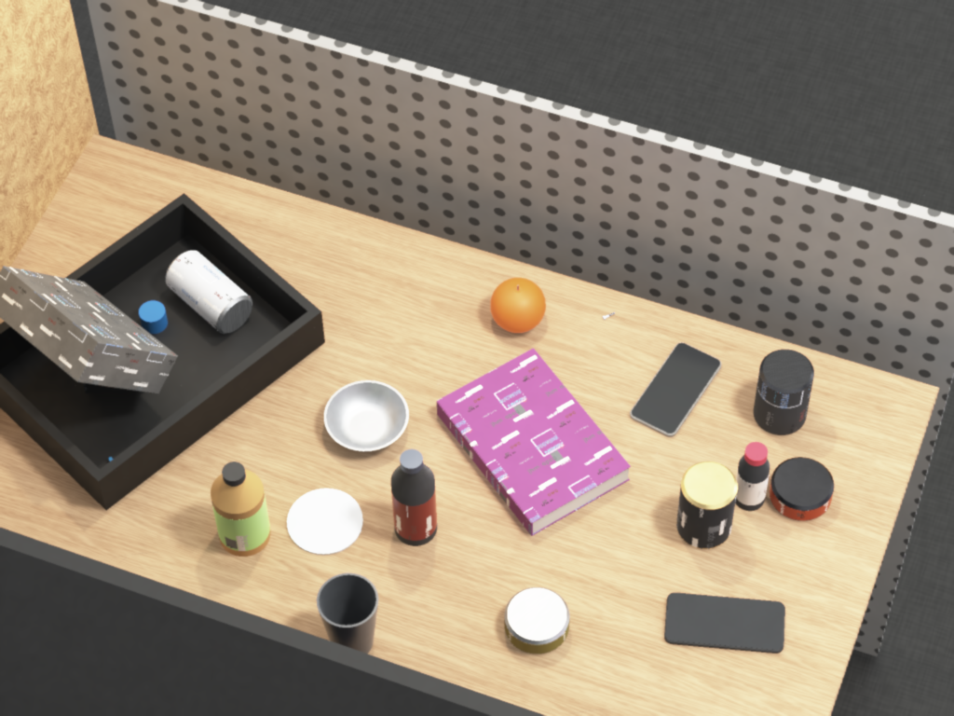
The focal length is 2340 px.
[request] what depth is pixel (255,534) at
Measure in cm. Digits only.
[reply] 310
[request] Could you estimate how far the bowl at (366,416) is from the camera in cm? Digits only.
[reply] 326
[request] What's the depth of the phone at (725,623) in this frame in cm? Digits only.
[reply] 306
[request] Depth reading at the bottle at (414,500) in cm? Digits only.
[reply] 305
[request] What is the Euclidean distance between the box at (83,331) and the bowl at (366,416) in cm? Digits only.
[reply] 42
